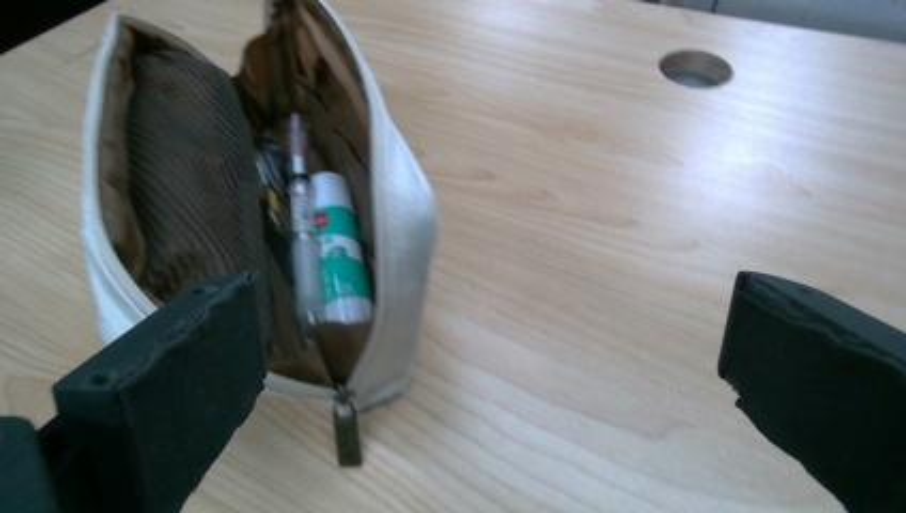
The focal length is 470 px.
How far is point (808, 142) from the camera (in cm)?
28.1
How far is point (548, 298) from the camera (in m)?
0.227
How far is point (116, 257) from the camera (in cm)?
13.0
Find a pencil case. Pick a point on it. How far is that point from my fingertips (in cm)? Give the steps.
Where the fingertips would meet: pixel (488, 291), depth ≈ 11.2 cm
Pencil case: pixel (180, 120), depth ≈ 20.2 cm
Forward = object depth - fingertip depth = 20.2 - 11.2 = 9.0 cm
Right of the fingertips ≈ -12.8 cm
Down from the fingertips ≈ -6.8 cm
Total distance = √(forward² + right² + down²) = √(9.0² + (-12.8)² + (-6.8)²) = 17.1 cm
